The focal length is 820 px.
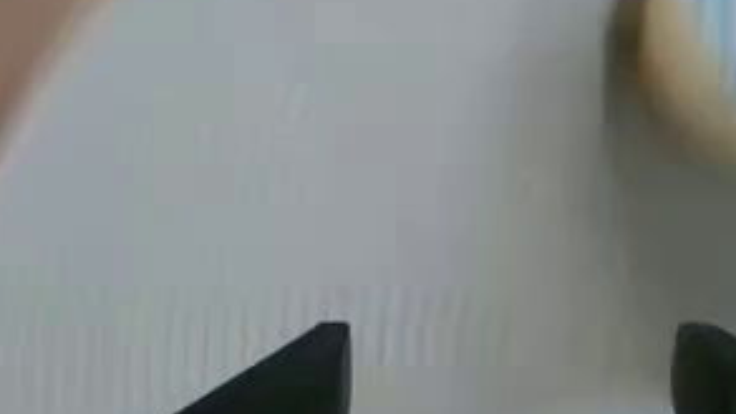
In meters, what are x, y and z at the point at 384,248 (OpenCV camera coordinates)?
(0.005, 0.012, 0.237)

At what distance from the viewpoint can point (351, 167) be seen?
0.24 metres

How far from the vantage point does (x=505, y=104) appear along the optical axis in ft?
0.80

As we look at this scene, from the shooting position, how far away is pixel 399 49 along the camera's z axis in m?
0.25

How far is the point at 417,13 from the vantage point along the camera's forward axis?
0.26 m

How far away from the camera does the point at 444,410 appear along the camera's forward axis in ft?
0.74

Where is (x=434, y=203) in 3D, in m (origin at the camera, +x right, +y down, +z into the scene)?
(0.020, -0.001, 0.240)

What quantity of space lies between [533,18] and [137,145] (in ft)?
0.41

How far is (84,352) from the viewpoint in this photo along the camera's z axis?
23.7 cm

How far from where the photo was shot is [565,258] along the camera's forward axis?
232 millimetres

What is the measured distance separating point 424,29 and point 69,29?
0.363ft

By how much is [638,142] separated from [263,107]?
0.368ft

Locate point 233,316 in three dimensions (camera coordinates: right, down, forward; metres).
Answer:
(-0.038, 0.031, 0.236)

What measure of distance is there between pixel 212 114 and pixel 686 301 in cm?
14.8

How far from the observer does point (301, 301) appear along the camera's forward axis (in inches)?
9.27

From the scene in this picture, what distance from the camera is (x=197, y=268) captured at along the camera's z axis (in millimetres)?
240

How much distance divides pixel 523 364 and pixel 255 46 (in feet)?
0.41

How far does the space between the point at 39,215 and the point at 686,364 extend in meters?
0.20
